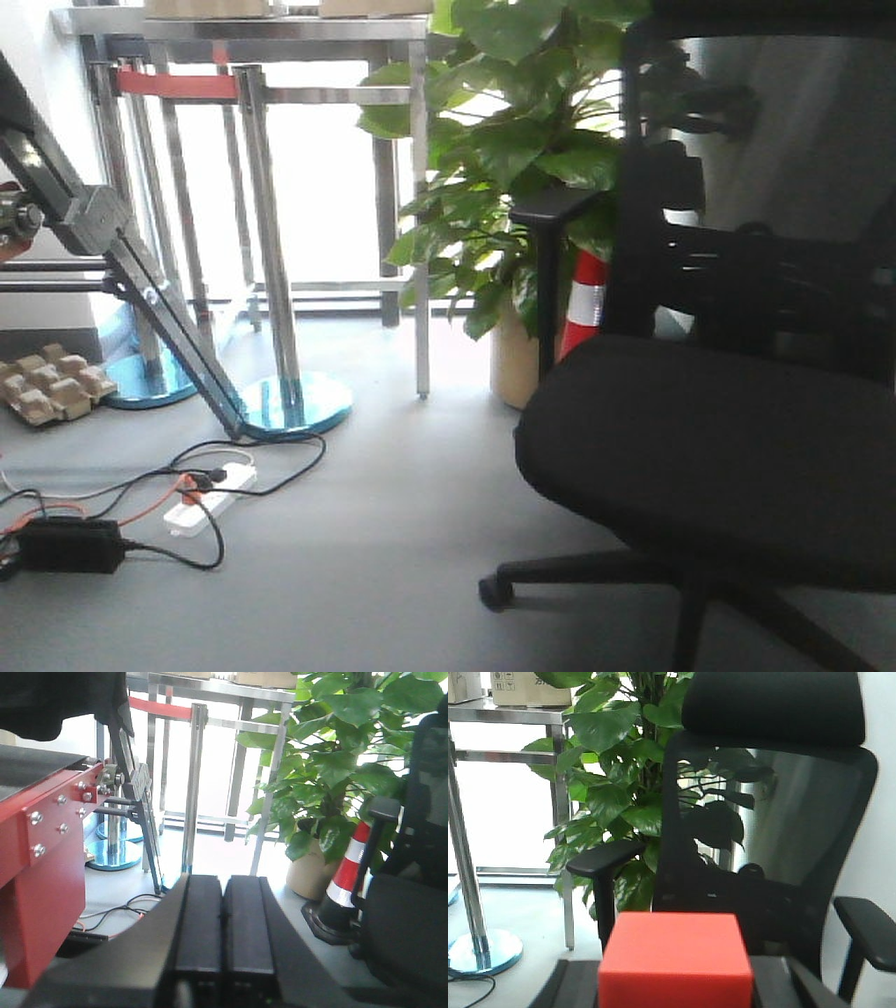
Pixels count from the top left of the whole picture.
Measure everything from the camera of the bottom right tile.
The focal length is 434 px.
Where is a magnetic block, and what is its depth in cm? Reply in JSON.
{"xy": [674, 1002], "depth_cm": 8.4}
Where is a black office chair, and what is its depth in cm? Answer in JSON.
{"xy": [767, 839], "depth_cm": 103.9}
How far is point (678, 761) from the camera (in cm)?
107.3
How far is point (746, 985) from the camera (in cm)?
8.4
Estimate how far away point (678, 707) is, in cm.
123.5
